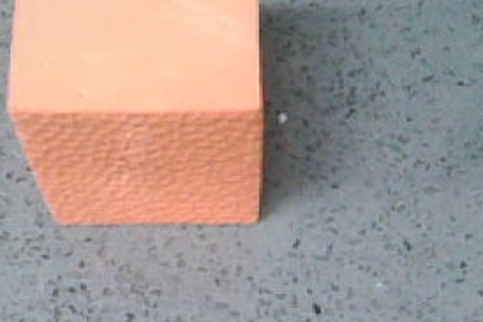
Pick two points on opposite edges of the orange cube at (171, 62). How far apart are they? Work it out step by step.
Physical size ≈ 5.8 cm
Edges: (11, 62), (258, 62)
Size in the image = 258 − 11 = 247 px
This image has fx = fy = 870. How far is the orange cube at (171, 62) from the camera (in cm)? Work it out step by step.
Distance = focal length × physical size ÷ size in the image = 870 × 5.8 ÷ 247 = 20.4 cm
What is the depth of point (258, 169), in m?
0.225
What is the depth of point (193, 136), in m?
0.210
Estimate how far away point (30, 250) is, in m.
0.252
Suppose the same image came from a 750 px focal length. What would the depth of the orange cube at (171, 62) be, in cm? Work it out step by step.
Distance = focal length × physical size ÷ size in the image = 750 × 5.8 ÷ 247 = 17.6 cm
